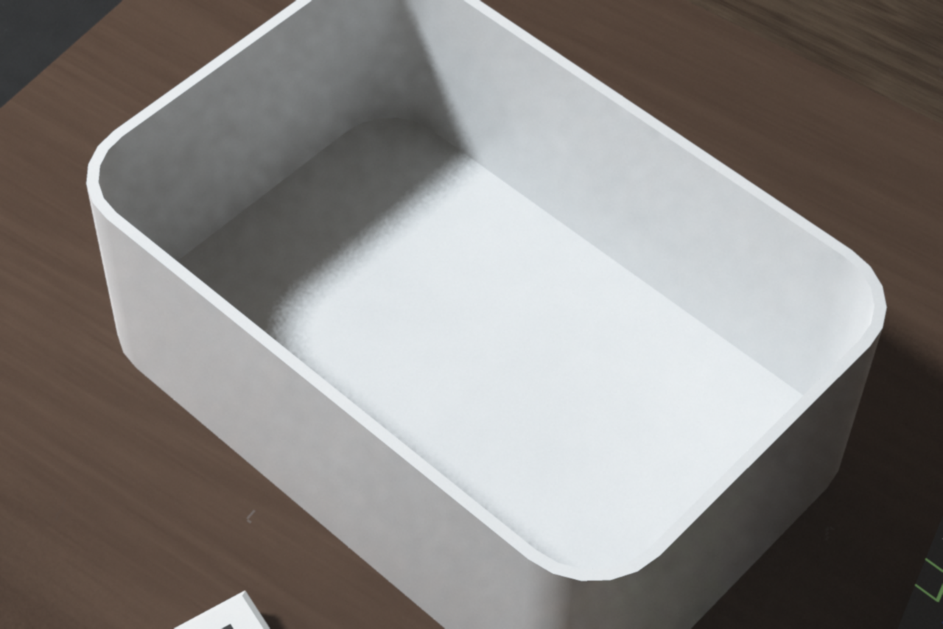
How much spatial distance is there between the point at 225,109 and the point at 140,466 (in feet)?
0.370

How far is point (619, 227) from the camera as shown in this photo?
0.646m

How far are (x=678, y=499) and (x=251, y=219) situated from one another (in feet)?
0.561

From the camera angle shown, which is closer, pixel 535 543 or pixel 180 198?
pixel 535 543

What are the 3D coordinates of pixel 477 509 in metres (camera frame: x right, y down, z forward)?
(0.002, 0.050, 0.520)

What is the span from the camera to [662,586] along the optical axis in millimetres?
533

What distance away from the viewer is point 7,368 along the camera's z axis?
63.3 cm

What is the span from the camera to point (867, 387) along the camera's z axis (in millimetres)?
635

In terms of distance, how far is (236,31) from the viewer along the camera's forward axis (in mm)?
722

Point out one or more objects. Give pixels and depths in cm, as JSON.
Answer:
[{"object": "bin", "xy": [483, 314], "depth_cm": 64.6}]

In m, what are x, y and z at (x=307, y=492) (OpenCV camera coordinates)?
(-0.048, 0.052, 0.594)

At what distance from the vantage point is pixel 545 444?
0.617 metres

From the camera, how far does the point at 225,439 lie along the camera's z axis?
0.616 meters

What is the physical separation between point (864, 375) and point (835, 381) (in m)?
0.026

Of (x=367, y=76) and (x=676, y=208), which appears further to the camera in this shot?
(x=367, y=76)

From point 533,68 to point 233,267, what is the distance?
0.117 metres

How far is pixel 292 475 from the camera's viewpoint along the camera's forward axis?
0.595 m
